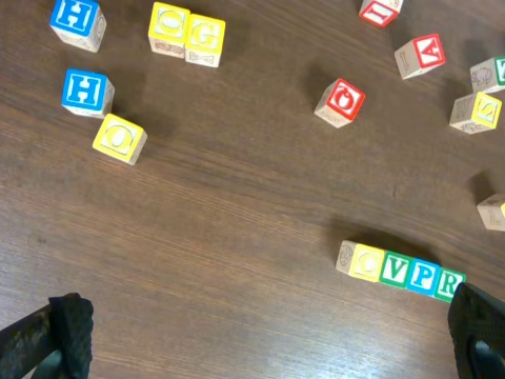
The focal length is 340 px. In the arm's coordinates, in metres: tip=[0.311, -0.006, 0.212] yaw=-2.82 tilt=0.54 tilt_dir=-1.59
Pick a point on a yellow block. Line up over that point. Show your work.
Yellow block: at (120, 137)
Where the gripper would land: (210, 239)
Gap right in the picture ≈ -0.075 m
Gap up in the picture ≈ 0.085 m
Picture right, in the arm's axes = (cos(yaw), sin(yaw)) = (cos(-2.82), sin(-2.82)) = (-0.949, -0.316)
Picture up, in the arm's axes = (-sin(yaw), cos(yaw)) = (0.316, -0.949)
Move = gap right · picture right + gap up · picture up = -0.075 · (-0.949, -0.316) + 0.085 · (0.316, -0.949) = (0.098, -0.057) m
Target = tip + move = (0.311, -0.006) + (0.098, -0.057) = (0.409, -0.063) m
Distance to move = √(0.098² + (-0.057)²) = 0.113 m
Lined up before moving (within 0.02 m)? 0.113 ≥ 0.02, so no
